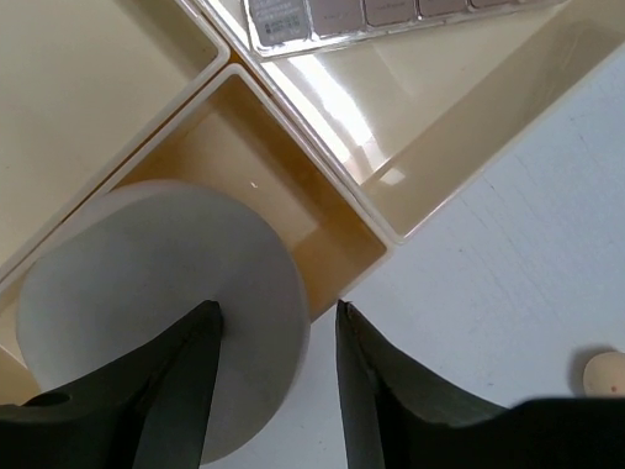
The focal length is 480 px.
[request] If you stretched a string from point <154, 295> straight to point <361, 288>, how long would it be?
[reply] 115 mm
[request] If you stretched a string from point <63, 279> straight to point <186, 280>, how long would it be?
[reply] 36 mm
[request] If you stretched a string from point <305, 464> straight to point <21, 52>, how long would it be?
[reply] 232 mm
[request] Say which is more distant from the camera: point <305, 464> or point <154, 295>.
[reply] point <305, 464>
